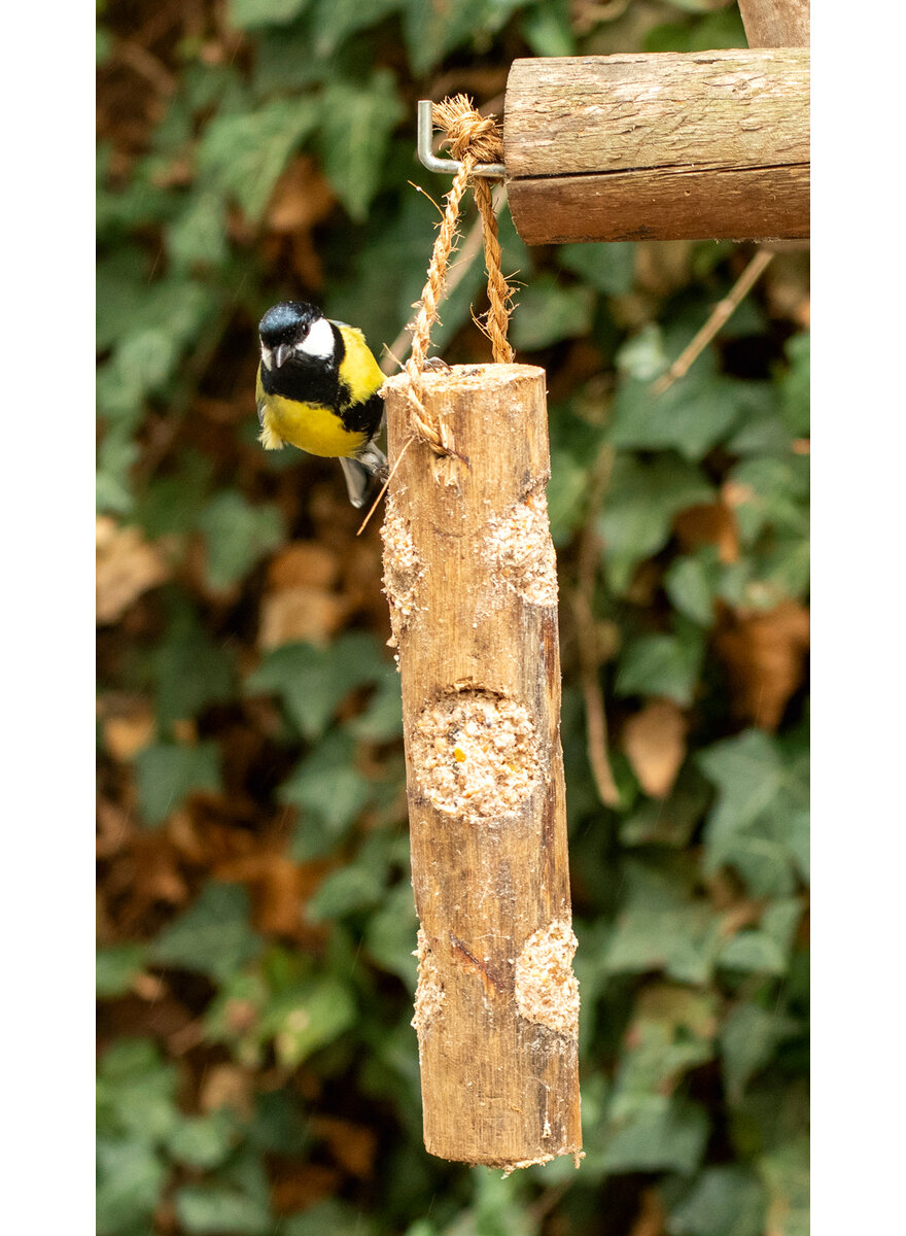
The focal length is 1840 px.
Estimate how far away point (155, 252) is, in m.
1.279
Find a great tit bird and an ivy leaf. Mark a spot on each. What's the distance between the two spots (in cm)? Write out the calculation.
Great tit bird: pixel (320, 391), depth ≈ 100.1 cm
Ivy leaf: pixel (757, 811), depth ≈ 109.1 cm
Difference in the image plane ≈ 34.7 cm
Depth difference = 109.1 - 100.1 = 9.0 cm
Distance = sqrt(difference in the image plane^2 + depth difference^2) = sqrt(34.7^2 + 9.0^2) = 35.8 cm
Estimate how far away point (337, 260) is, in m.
1.241
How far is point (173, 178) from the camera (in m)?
1.261
